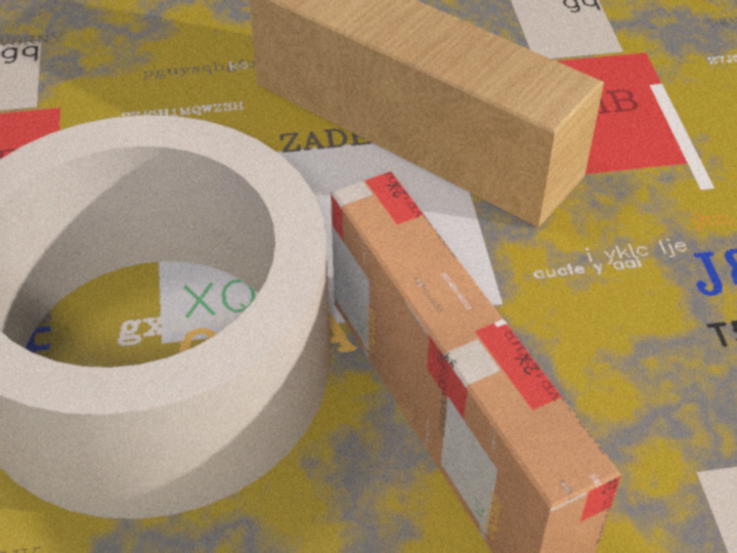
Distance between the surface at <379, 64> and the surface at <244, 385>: 13.3 centimeters
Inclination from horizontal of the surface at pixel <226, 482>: 90 degrees
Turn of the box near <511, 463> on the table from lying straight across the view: 63 degrees
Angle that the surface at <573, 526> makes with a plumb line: 0 degrees
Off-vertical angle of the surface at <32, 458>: 0 degrees
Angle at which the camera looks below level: 49 degrees
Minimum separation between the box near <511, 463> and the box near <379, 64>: 4.8 centimeters
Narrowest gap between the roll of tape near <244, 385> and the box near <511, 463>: 0.4 centimeters
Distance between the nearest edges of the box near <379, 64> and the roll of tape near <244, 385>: 6.0 centimeters
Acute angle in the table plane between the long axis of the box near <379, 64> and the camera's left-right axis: 37 degrees
